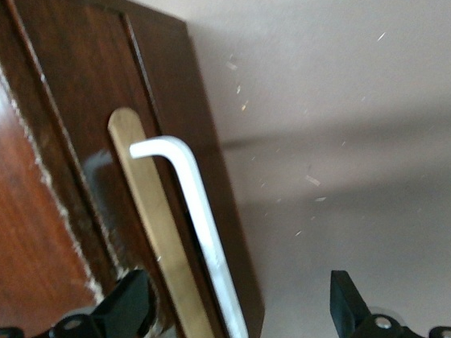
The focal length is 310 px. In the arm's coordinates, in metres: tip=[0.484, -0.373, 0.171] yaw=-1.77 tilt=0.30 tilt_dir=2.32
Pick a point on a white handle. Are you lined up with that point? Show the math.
White handle: pixel (200, 219)
Spot straight below the gripper: (276, 170)
Error right in the image: about -0.027 m
Error up in the image: about 0.024 m, after correcting for the viewing angle (in raw pixels, the point is below the landing spot)
Image right, in the arm's axes = (cos(yaw), sin(yaw)) = (cos(-1.77), sin(-1.77)) = (-0.198, -0.980)
Image up, in the arm's axes = (-sin(yaw), cos(yaw)) = (0.980, -0.198)
Move = error right * image right + error up * image up = -0.027 * (-0.198, -0.980) + 0.024 * (0.980, -0.198) = (0.029, 0.022) m
Goal = tip + move = (0.484, -0.373) + (0.029, 0.022) = (0.513, -0.351) m
Distance to move = sqrt(0.029^2 + 0.022^2) = 0.036 m
Lined up (within 0.02 m)? 0.036 >= 0.02, so no
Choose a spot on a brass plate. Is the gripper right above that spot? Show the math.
Brass plate: pixel (151, 211)
Spot straight below the gripper: (276, 170)
Error right in the image: about -0.056 m
Error up in the image: about 0.029 m, after correcting for the viewing angle (in raw pixels, the point is below the landing spot)
Image right, in the arm's axes = (cos(yaw), sin(yaw)) = (cos(-1.77), sin(-1.77)) = (-0.198, -0.980)
Image up, in the arm's axes = (-sin(yaw), cos(yaw)) = (0.980, -0.198)
Move = error right * image right + error up * image up = -0.056 * (-0.198, -0.980) + 0.029 * (0.980, -0.198) = (0.040, 0.049) m
Goal = tip + move = (0.484, -0.373) + (0.040, 0.049) = (0.524, -0.324) m
Distance to move = sqrt(0.040^2 + 0.049^2) = 0.063 m
Lined up (within 0.02 m)? 0.063 >= 0.02, so no
